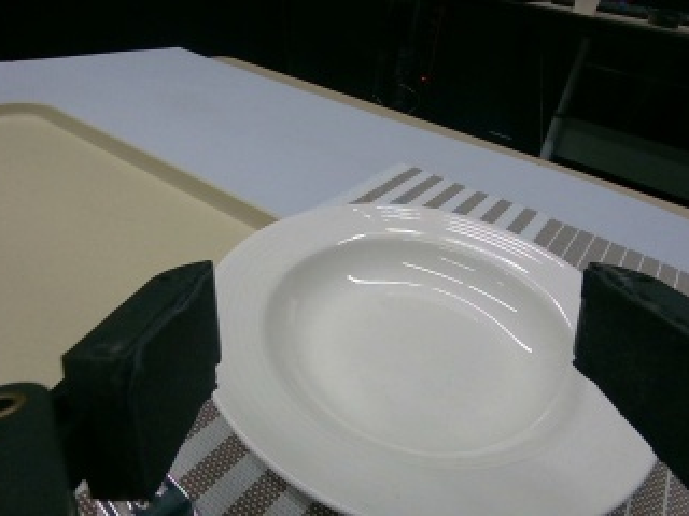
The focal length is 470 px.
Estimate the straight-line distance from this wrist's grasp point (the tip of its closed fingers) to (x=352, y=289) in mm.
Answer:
159

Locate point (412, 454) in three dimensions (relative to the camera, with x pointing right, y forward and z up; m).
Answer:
(0.026, 0.181, -0.077)

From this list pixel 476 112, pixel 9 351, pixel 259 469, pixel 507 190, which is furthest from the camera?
pixel 476 112

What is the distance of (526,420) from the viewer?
0.651 ft

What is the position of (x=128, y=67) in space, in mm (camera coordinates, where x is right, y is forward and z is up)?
(-289, 630, 255)

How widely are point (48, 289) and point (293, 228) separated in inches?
5.40

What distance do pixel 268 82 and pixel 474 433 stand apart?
567 mm

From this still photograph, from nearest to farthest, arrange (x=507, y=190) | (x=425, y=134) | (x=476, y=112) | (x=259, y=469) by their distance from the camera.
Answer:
(x=259, y=469) < (x=507, y=190) < (x=425, y=134) < (x=476, y=112)

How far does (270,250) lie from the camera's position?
0.844 feet

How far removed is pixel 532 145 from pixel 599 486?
195.5cm

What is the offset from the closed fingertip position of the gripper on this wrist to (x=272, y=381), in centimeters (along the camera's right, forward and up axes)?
(-4.1, 7.6, -4.3)

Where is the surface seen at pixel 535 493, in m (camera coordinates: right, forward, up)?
(0.063, 0.153, -0.078)

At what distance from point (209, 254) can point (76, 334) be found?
0.294ft

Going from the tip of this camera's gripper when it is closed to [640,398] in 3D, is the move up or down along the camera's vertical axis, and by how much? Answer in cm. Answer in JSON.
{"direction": "down", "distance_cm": 1.7}

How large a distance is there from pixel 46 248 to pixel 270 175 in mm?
181

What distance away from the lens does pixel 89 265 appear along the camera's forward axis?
27.8 centimetres

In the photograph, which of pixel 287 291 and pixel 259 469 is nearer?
pixel 259 469

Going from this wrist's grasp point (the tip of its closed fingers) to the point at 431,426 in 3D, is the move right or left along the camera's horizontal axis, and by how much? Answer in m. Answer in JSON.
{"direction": "right", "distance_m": 0.026}

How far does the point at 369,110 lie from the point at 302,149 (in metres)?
0.17

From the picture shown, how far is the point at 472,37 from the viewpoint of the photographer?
1.89 metres

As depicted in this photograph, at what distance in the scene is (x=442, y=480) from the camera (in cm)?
15.8

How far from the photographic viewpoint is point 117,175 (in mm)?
374

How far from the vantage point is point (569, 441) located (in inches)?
6.91

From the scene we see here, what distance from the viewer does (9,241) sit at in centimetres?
29.0

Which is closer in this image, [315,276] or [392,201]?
[315,276]

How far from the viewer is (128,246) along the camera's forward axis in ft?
0.97
